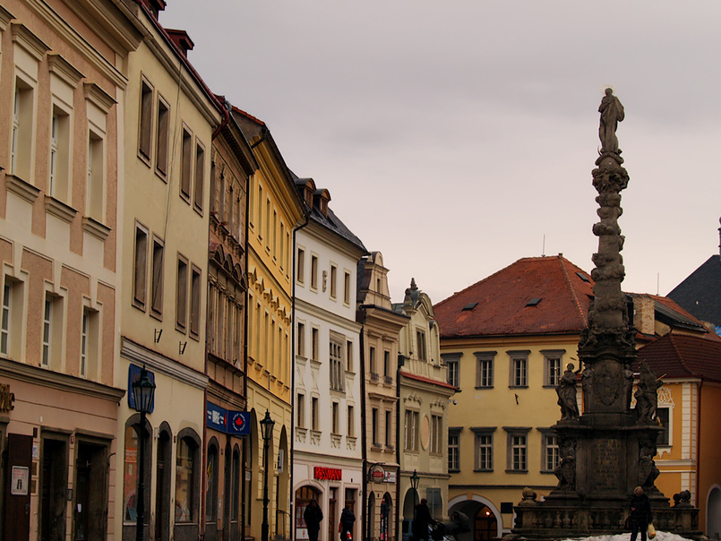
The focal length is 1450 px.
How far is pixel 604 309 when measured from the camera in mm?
36636

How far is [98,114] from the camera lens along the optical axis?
2472 centimetres

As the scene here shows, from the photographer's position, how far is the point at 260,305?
1746 inches

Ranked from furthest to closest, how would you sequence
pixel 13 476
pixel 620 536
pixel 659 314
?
1. pixel 659 314
2. pixel 620 536
3. pixel 13 476

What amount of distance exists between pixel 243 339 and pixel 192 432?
9.35 metres

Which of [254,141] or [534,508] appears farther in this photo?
[254,141]

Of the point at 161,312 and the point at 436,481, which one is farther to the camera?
the point at 436,481

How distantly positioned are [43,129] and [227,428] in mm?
15491

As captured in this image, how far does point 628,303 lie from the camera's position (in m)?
38.4

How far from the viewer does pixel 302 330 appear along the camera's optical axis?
55.0m

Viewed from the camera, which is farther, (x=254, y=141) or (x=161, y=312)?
(x=254, y=141)

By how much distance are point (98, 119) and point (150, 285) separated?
4.57 m

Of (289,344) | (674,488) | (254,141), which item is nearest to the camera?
(254,141)

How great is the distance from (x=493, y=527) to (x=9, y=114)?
56.2 metres

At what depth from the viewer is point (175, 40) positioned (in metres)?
33.8

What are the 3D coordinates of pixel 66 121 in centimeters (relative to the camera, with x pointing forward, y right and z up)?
(2304, -467, 237)

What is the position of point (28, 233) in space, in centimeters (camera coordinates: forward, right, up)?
(2136, -489, 55)

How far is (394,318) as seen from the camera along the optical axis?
65.9 meters

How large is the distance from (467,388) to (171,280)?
4796cm

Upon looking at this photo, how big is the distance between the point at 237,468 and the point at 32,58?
65.0 feet

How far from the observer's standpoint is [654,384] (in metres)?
36.2

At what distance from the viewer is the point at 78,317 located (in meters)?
23.6

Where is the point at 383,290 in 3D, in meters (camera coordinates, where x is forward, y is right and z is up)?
(67.00, 1.08, -0.93)
